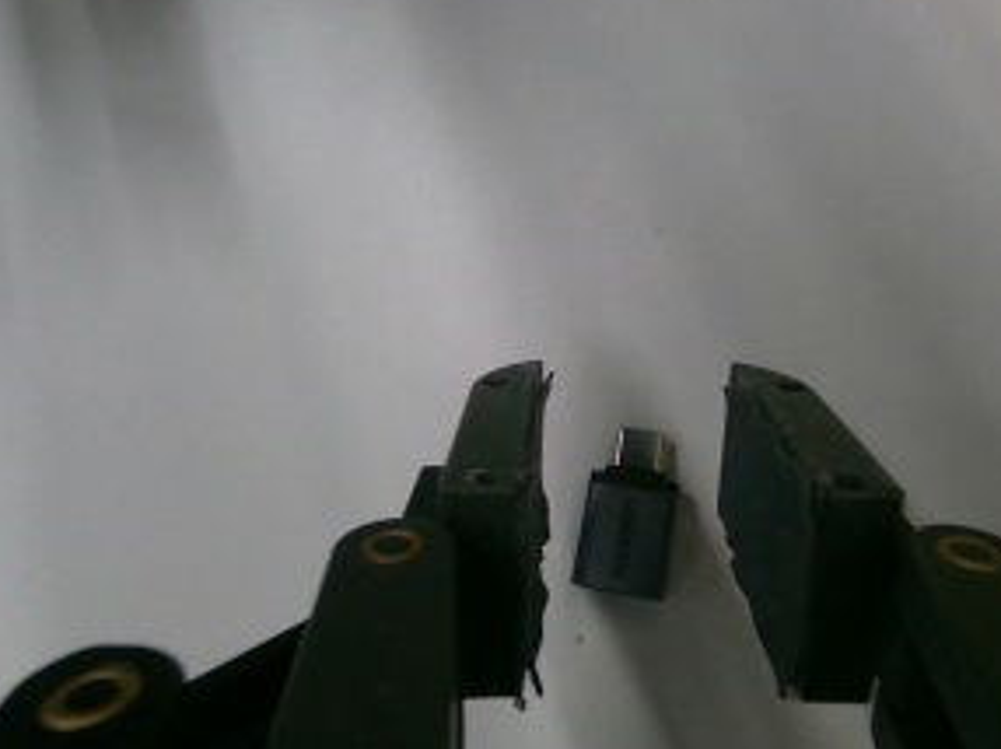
Give the true size of the small dark adapter along its longest axis. Round it.
Answer: 0.03 m
Is the width of the small dark adapter above 0.031 m? Return a boolean.
Answer: false
